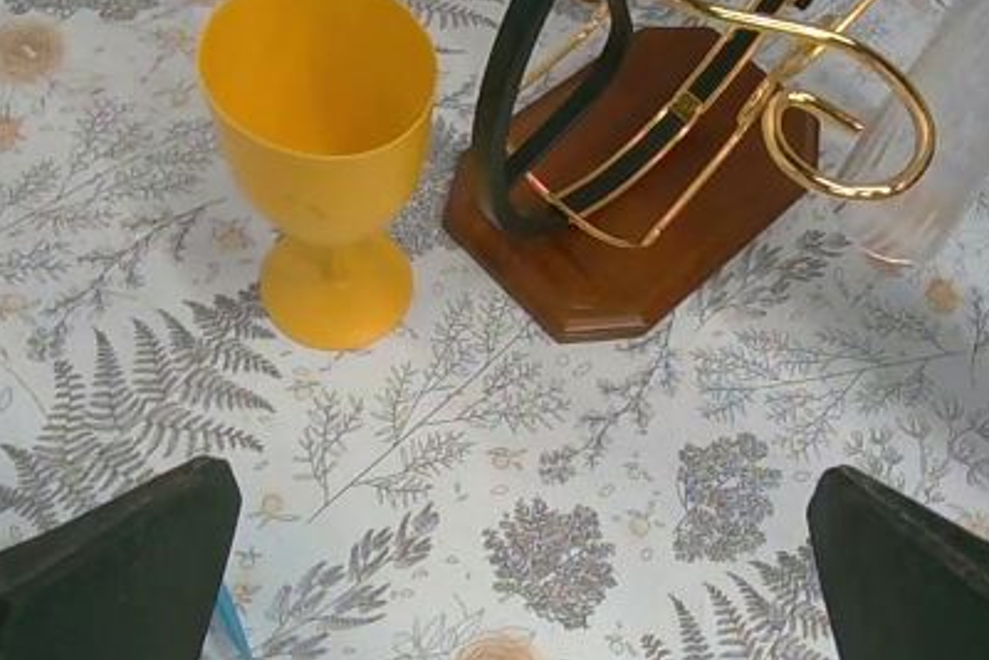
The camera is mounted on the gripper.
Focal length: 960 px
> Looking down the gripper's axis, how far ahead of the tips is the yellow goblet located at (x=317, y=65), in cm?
25.0 cm.
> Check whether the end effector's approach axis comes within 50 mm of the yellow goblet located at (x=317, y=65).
Nope.
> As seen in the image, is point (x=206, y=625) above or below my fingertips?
Below.
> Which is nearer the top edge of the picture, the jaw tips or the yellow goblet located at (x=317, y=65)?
The yellow goblet located at (x=317, y=65).
